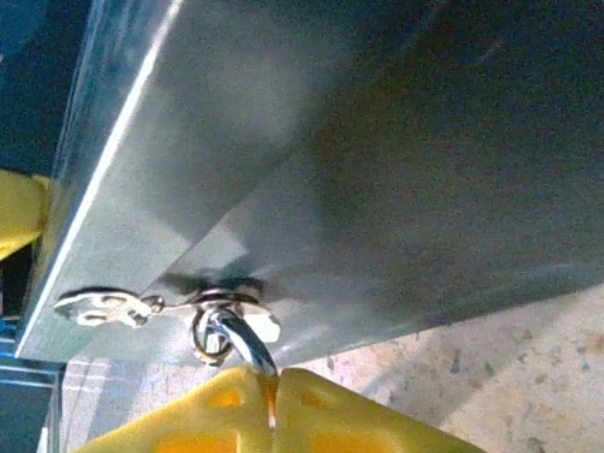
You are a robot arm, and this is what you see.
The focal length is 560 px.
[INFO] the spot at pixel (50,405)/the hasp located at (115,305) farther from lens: The spot at pixel (50,405)
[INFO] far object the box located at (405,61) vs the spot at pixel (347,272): The spot at pixel (347,272)
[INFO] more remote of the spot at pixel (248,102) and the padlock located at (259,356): The padlock located at (259,356)
